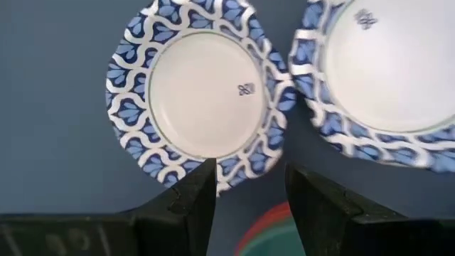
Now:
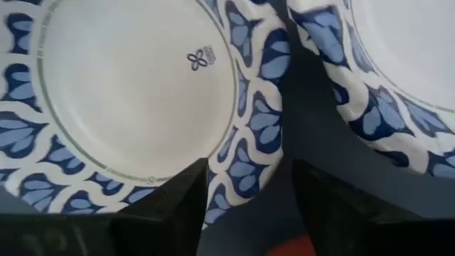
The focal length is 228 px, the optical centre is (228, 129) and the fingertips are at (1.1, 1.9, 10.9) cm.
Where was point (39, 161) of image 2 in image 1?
[138, 130]
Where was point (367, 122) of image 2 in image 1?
[324, 127]
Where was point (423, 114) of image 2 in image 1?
[358, 128]
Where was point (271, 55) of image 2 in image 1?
[284, 98]
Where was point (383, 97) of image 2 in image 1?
[334, 117]
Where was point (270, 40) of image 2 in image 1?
[285, 91]
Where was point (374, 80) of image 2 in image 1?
[331, 108]
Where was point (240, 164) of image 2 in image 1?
[257, 154]
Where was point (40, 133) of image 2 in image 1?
[141, 114]
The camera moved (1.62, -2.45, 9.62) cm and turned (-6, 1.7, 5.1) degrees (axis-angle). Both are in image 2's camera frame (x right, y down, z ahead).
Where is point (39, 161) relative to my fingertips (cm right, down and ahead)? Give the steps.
Same point in image 1: (138, 130)
Lens distortion: small
Corrected for the turn = (138, 130) rotated by (6, -1.7, -5.1) degrees = (129, 114)
Disparity in x = 129 - 39 = 90 px
Pixels from centre = 129 - 228 = -99 px
Depth = (focal length · move right - pixels from centre · move ahead) / disparity = (228 · 1.62 - (-99) · 9.62) / 90 = (369.36 - (-952.38)) / 90 = 1321.74 / 90 = 14.7 cm
Right of the camera = (x - centre x) · depth / focal length = (39 - 228) · 14.7 / 228 = -12.2 cm
Down from the camera = (y - centre y) · depth / focal length = (161 - 129) · 14.7 / 228 = 2.1 cm
From the fingertips = (right, down, depth) - fingertips = (-12.2, 2.1, 14.7) - (1.1, 1.9, 10.9) = (-13.3, 0.2, 3.8) cm
Between the fingers? no
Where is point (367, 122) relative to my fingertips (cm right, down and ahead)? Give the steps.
Same point in image 1: (324, 127)
Lens distortion: small
Corrected for the turn = (324, 127) rotated by (6, -1.7, -5.1) degrees = (315, 95)
Disparity in x = 315 - 367 = -52 px
Pixels from centre = 315 - 228 = 87 px
Depth = (focal length · move right - pixels from centre · move ahead) / disparity = (228 · 1.62 - 87 · 9.62) / (-52) = (369.36 - 836.94) / (-52) = -467.58 / (-52) = 9.0 cm
Right of the camera = (x - centre x) · depth / focal length = (367 - 228) · 9.0 / 228 = 5.5 cm
Down from the camera = (y - centre y) · depth / focal length = (122 - 129) · 9.0 / 228 = -0.3 cm
From the fingertips = (right, down, depth) - fingertips = (5.5, -0.3, 9.0) - (1.1, 1.9, 10.9) = (4.4, -2.2, -1.9) cm
Between the fingers? no
